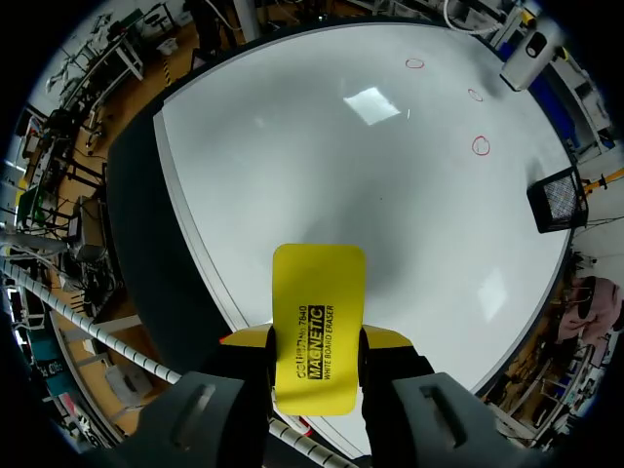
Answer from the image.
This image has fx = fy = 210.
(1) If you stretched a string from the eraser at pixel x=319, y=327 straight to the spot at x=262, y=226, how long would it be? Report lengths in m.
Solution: 0.109 m.
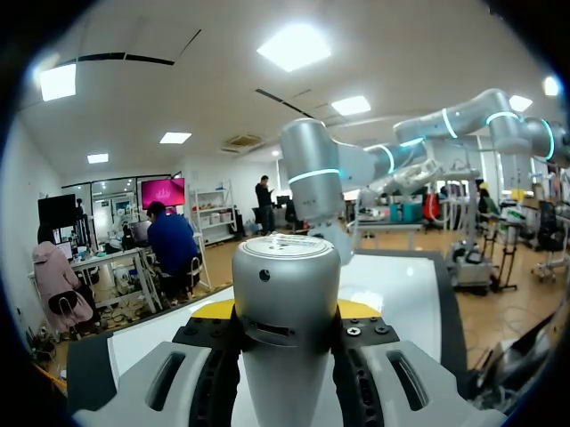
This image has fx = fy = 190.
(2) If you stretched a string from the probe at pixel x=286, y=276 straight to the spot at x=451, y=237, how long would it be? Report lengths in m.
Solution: 4.180 m.
